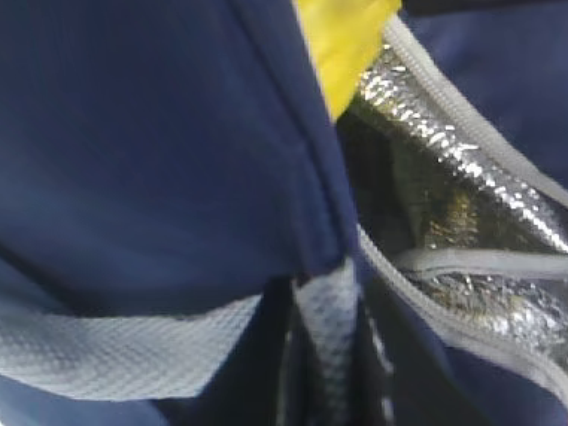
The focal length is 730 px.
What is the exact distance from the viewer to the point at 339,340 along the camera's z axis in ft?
0.32

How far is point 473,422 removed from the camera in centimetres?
7.9

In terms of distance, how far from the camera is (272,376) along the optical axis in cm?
8.8

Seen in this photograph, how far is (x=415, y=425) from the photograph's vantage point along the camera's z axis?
0.08m

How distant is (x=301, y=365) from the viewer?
9.6 centimetres

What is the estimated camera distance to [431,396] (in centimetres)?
8.4
